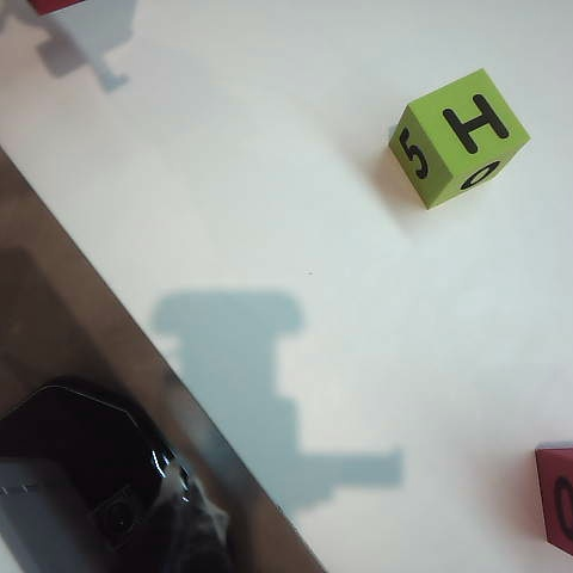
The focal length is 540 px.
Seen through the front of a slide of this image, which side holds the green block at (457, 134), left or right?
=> Right
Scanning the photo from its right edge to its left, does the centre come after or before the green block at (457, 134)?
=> After
